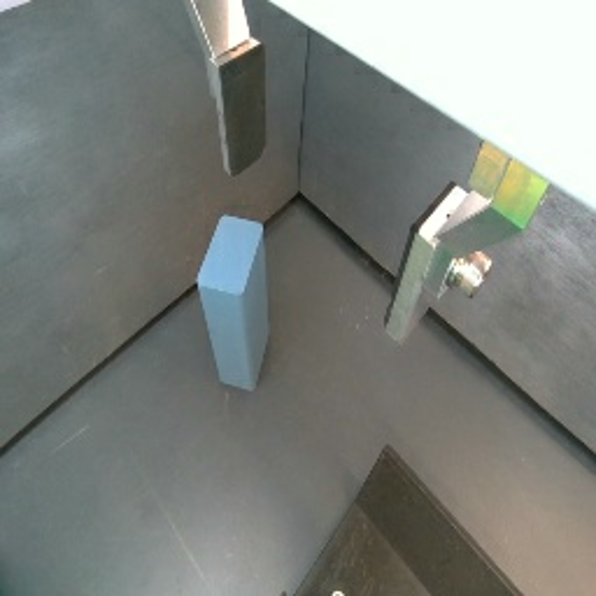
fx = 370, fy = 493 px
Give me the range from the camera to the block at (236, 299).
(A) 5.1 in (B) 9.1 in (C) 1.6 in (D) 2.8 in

(B)

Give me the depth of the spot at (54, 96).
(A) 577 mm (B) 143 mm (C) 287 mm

(C)

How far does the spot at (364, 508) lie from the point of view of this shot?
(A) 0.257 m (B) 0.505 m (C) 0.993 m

(A)

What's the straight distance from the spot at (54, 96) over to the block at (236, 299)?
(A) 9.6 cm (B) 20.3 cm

(B)

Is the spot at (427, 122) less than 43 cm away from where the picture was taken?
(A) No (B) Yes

(B)

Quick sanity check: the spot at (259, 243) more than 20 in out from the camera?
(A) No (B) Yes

(A)

